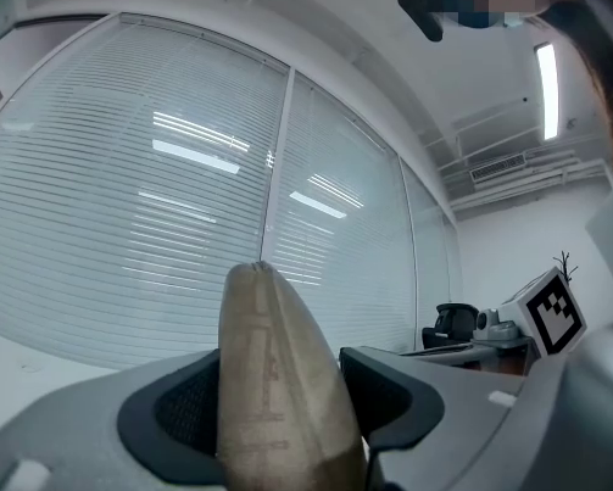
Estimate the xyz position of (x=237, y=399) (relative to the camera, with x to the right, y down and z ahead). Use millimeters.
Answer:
(-24, 55, 50)

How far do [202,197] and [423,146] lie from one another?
307.0 centimetres

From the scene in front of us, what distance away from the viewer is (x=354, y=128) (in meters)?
1.073

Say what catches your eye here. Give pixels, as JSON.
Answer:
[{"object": "glasses case", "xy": [276, 416]}]

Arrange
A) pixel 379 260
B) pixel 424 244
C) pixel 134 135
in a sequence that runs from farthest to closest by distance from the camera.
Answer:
1. pixel 424 244
2. pixel 379 260
3. pixel 134 135

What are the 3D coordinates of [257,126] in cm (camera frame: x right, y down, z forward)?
(-17.5, -45.6, 61.9)

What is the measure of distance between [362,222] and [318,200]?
26.6cm

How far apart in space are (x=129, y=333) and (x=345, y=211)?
32.43 inches

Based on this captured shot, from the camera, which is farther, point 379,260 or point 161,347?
point 379,260

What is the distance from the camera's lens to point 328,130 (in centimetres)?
88.3

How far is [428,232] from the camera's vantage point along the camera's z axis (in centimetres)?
146.5

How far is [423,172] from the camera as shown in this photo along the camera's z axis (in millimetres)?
1824

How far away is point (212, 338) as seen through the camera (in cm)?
37.6

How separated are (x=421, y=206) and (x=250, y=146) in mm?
1499

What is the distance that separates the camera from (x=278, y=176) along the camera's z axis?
61.1 cm

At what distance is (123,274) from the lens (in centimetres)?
28.5

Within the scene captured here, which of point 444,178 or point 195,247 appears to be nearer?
point 195,247

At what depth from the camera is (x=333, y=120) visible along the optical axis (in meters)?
0.949
